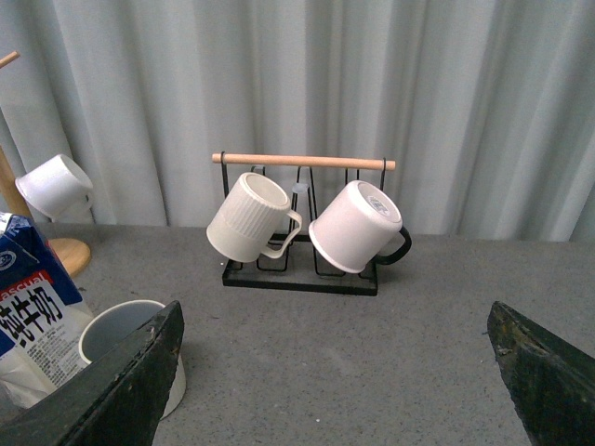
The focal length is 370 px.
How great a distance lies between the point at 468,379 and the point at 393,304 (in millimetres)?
135

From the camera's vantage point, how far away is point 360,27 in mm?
541

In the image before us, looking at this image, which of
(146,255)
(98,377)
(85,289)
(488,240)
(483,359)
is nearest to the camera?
(98,377)

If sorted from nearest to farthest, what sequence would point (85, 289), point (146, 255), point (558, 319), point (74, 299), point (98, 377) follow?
point (98, 377), point (74, 299), point (558, 319), point (85, 289), point (146, 255)

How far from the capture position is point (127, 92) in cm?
56.0

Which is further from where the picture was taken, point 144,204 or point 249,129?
point 144,204

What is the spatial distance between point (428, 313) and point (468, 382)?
4.24 inches

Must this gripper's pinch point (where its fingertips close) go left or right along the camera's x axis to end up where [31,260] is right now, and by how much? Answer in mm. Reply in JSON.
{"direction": "left", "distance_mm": 226}

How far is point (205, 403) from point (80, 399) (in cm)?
35.6

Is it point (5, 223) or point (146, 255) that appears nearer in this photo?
point (5, 223)

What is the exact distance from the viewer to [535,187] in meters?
0.64

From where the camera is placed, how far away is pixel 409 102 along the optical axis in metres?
0.61

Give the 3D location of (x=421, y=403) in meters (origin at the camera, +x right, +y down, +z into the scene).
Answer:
(0.129, 0.184, 0.383)

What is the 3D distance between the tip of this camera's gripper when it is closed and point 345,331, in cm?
38.8

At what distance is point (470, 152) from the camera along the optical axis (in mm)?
623

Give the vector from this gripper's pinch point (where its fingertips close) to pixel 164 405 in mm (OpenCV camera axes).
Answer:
(-40, 20, -12)

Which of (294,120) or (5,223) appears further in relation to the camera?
(294,120)

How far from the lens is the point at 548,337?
8.2 centimetres

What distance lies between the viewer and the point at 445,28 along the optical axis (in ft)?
1.76

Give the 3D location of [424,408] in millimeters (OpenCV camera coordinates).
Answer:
(130, 186, 378)

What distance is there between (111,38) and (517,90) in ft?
2.00

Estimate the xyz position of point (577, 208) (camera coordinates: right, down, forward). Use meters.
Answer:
(0.481, -0.033, 0.631)

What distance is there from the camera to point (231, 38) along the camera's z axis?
53.4cm

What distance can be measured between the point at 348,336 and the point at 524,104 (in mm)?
451

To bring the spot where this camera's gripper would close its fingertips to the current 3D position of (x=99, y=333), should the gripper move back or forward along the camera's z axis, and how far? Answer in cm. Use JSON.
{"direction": "forward", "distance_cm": 25.0}

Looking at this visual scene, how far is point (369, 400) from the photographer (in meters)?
0.39

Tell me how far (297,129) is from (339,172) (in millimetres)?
100
